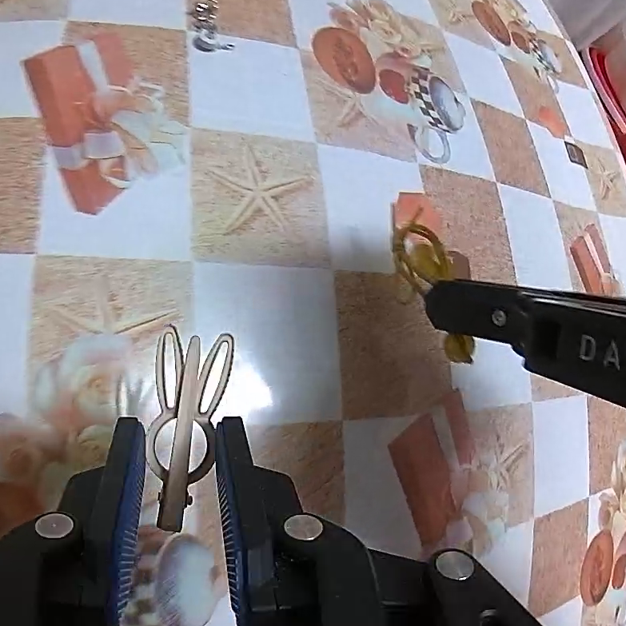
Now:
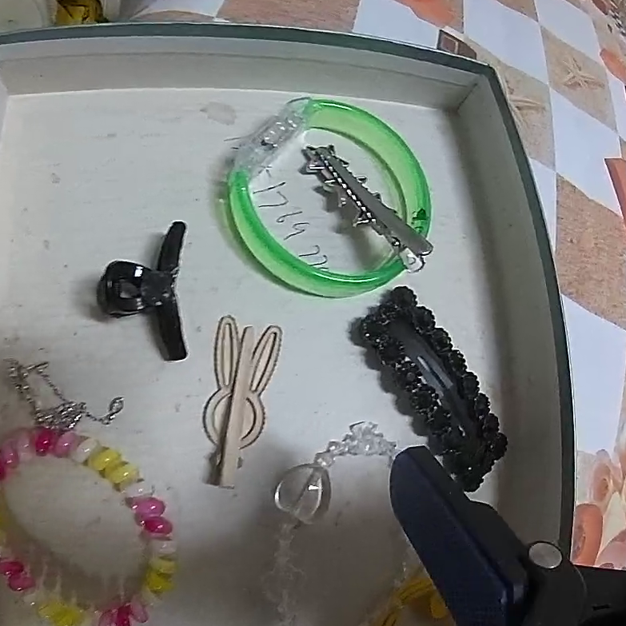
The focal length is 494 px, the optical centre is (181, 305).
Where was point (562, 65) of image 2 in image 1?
out of view
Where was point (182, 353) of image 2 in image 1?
out of view
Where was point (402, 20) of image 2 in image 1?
out of view
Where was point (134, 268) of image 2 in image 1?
out of view
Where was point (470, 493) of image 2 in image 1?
out of view
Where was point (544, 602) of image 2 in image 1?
on the gripper
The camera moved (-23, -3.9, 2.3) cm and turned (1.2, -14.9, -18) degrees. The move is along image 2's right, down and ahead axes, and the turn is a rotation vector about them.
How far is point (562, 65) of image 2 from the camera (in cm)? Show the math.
In image 1: out of view, so can't triangulate
Estimated depth ≈ 21.7 cm
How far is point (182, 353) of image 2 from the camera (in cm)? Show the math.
In image 1: out of view, so can't triangulate
Estimated depth ≈ 15.9 cm
